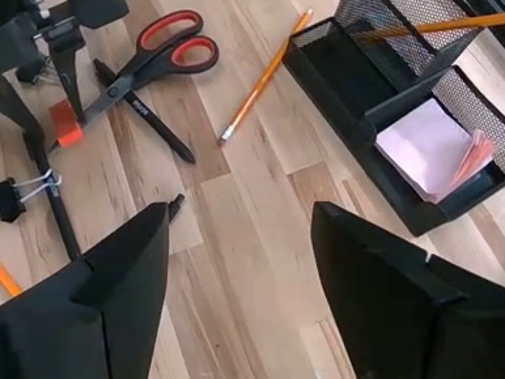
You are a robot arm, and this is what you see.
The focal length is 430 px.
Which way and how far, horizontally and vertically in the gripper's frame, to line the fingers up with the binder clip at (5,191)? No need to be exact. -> 17 centimetres to the left, 10 centimetres down.
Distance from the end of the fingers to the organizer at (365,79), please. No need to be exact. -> ~32 centimetres.
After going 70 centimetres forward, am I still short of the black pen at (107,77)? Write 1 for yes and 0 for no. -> 0
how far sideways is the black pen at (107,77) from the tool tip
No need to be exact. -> 10 centimetres to the left.
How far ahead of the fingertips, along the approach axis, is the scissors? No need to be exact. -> ~31 centimetres.
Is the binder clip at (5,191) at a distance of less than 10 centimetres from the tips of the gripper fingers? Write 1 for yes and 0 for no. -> 0
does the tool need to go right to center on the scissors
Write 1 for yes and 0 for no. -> 0
